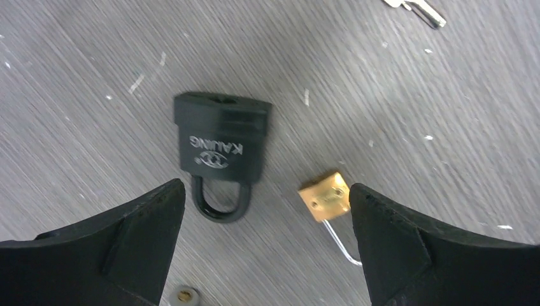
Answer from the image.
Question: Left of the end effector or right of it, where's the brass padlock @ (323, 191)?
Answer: right

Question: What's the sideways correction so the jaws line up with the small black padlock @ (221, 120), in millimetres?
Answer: left 24

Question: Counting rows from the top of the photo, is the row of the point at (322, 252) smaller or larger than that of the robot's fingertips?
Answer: larger

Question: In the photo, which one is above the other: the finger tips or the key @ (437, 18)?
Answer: the key @ (437, 18)

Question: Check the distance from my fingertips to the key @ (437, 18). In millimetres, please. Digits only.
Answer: 128

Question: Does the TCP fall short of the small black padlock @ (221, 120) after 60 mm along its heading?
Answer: no

